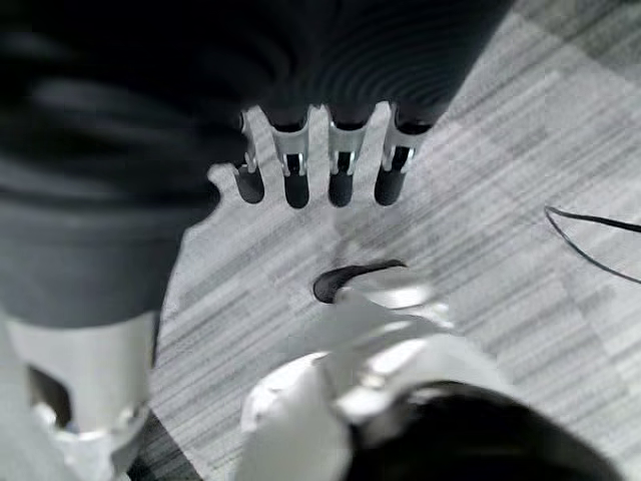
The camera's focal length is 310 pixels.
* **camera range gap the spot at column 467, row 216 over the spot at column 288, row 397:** 34.2 cm
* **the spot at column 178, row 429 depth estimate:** 61.7 cm
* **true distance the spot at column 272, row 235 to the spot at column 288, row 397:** 39.8 cm
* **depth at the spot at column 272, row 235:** 56.7 cm
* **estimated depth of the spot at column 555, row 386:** 55.2 cm
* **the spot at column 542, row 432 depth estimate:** 15.3 cm
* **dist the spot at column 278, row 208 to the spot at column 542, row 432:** 47.0 cm
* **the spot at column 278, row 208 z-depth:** 56.1 cm
